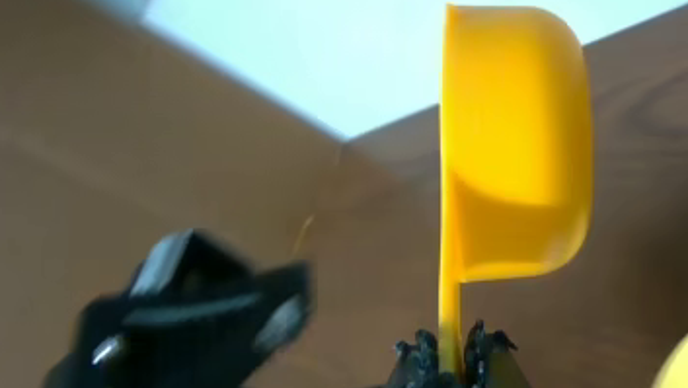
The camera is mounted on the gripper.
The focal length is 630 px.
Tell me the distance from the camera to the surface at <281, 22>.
The surface at <281, 22> is at a depth of 76 cm.

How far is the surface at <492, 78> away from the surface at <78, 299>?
Going straight from the surface at <492, 78> to the surface at <78, 299> covers 84 cm.

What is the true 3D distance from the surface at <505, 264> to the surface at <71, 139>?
As the crow flies, the surface at <505, 264> to the surface at <71, 139> is 86 cm.

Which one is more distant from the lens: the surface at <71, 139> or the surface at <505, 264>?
As for the surface at <71, 139> and the surface at <505, 264>, the farther away is the surface at <71, 139>.

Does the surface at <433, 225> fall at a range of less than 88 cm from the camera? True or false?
true

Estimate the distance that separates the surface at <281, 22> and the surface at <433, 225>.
Straight-line distance, the surface at <281, 22> to the surface at <433, 225>: 30 cm.

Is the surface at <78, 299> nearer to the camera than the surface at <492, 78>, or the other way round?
Of the surface at <492, 78> and the surface at <78, 299>, the camera is closer to the surface at <492, 78>.

